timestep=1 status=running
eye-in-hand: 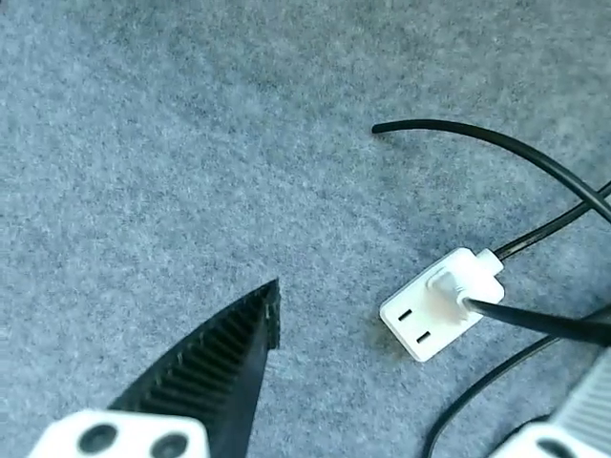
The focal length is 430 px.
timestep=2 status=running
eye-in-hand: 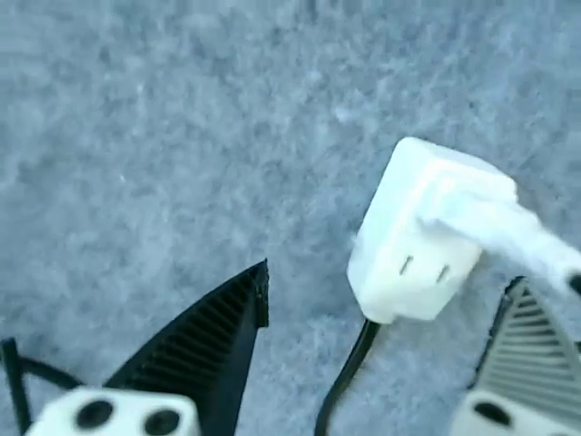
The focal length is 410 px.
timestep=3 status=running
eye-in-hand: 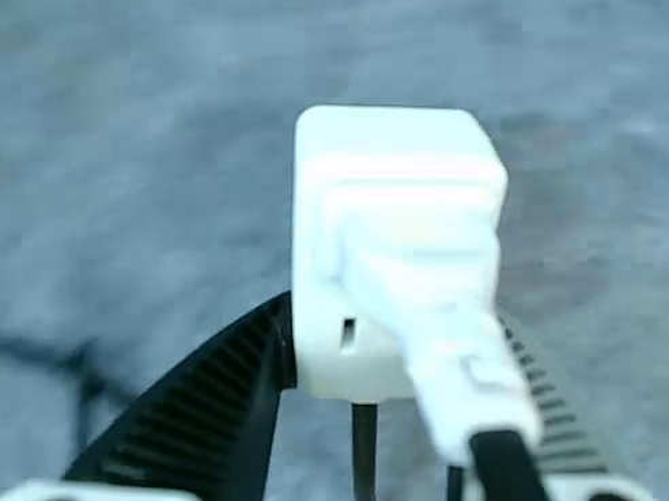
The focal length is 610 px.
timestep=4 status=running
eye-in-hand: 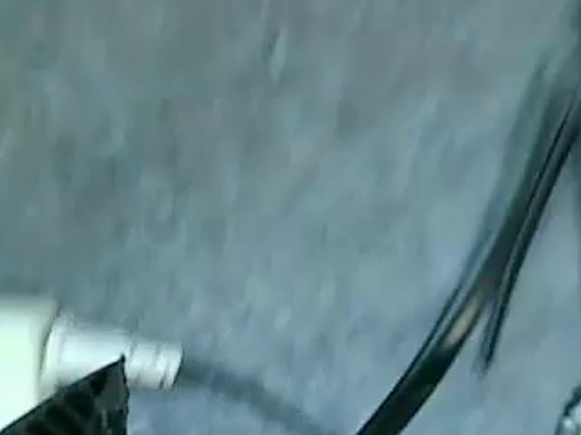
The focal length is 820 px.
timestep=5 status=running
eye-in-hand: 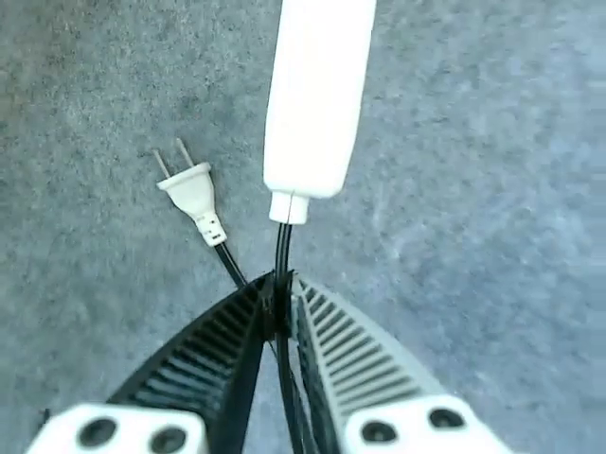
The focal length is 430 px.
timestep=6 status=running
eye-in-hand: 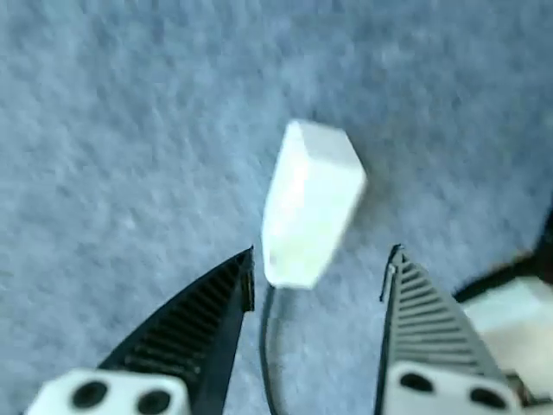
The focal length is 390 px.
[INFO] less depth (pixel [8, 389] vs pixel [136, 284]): Pixel [136, 284].
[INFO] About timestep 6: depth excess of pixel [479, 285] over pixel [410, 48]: 52 mm.
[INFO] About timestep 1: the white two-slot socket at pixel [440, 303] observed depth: 183 mm.
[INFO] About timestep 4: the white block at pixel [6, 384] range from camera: 219 mm.
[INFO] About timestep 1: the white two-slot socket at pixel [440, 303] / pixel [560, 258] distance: 61 mm.
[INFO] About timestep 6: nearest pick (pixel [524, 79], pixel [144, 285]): Pixel [524, 79].
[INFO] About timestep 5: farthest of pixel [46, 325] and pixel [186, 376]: Pixel [46, 325].
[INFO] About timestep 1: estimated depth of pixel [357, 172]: 210 mm.
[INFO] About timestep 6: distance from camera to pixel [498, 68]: 129 mm.
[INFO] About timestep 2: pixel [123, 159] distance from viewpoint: 115 mm.
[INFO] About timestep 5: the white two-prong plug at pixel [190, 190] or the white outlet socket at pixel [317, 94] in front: The white outlet socket.
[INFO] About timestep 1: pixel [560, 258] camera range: 194 mm.
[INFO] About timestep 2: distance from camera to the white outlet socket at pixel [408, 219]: 111 mm.
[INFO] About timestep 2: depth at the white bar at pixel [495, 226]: 93 mm.
